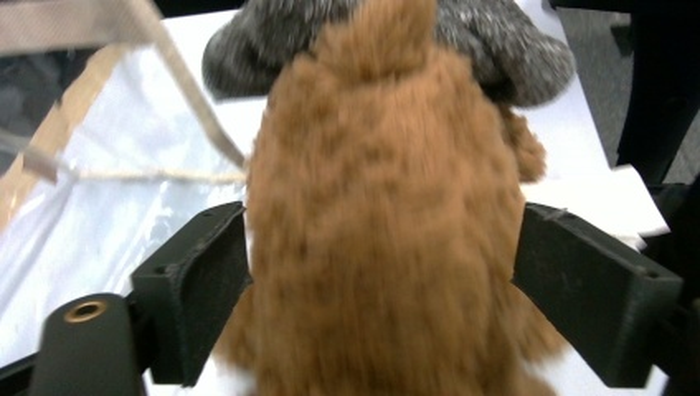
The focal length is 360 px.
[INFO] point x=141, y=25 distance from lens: 6.6 in
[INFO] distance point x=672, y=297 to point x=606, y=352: 0.6 in
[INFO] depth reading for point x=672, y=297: 2.4 in
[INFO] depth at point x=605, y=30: 48.8 in
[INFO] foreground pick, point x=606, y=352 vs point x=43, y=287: point x=606, y=352
